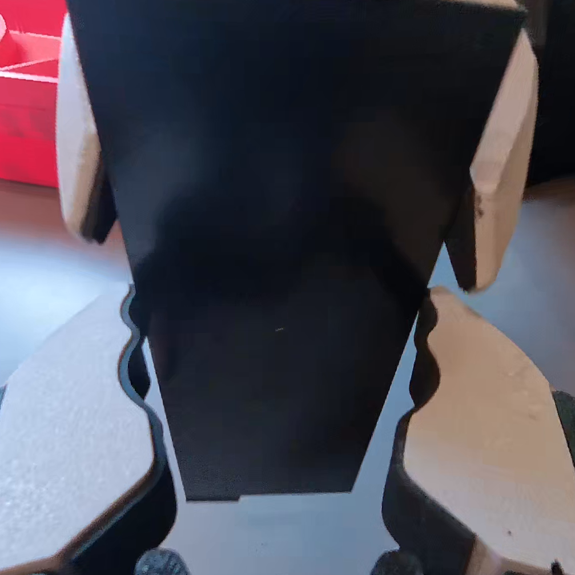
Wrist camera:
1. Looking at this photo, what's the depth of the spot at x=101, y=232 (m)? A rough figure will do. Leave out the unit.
0.10
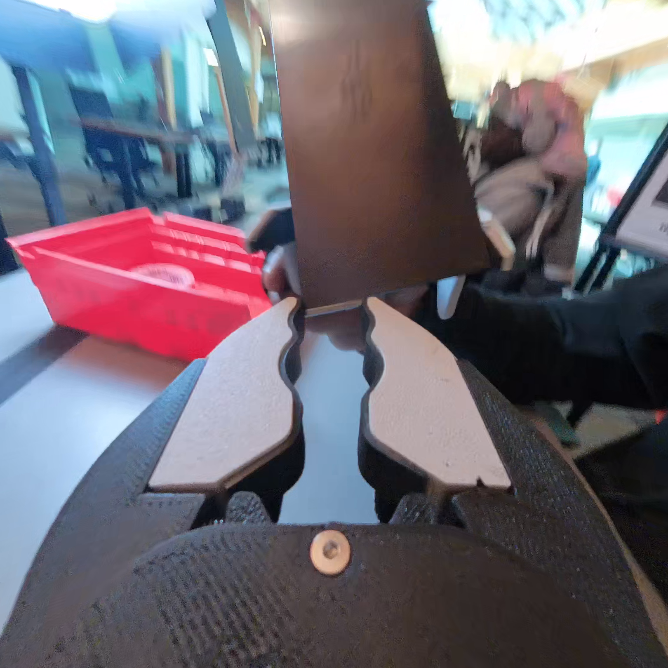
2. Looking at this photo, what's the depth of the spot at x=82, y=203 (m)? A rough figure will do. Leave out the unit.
3.20
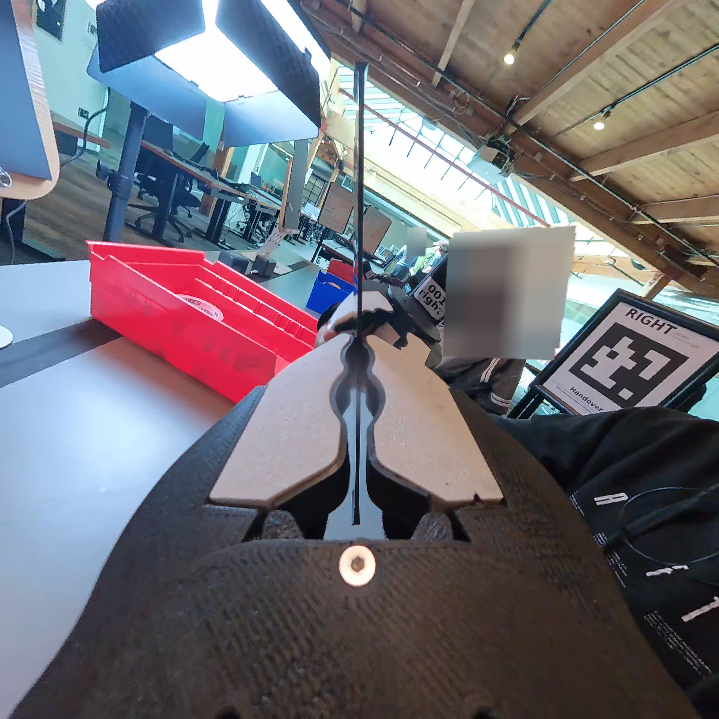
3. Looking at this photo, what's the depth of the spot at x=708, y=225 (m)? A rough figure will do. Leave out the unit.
4.03
